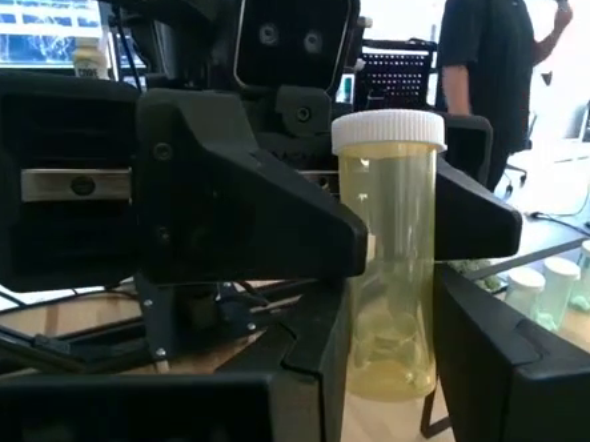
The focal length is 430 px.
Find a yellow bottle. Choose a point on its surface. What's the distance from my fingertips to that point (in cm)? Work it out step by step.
Where the fingertips would meet: at (391, 282), depth: about 10.9 cm
Yellow bottle: at (389, 140), depth: about 9.3 cm
Ahead = object depth - fingertip depth = 9.3 - 10.9 = -1.6 cm
Right of the fingertips: about -0.2 cm
Down from the fingertips: about -3.3 cm
Total distance = sqrt(ahead^2 + right^2 + down^2) = sqrt((-1.6)^2 + (-0.2)^2 + (-3.3)^2) = 3.7 cm
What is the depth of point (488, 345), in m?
0.07
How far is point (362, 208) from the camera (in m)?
0.10
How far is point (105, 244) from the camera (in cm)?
13.8
